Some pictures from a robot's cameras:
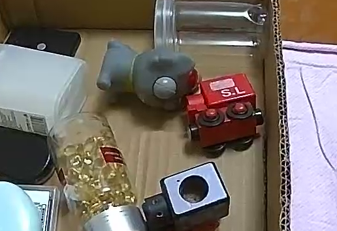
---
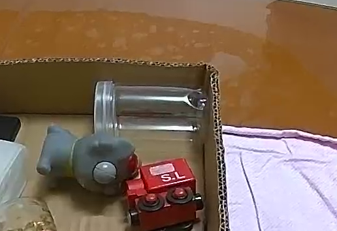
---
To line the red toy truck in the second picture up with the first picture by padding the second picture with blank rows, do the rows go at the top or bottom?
bottom

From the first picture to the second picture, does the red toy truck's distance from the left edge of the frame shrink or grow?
shrink

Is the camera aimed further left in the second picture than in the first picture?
no

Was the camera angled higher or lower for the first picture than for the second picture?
lower

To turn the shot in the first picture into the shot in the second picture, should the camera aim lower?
no

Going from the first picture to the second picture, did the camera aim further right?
yes

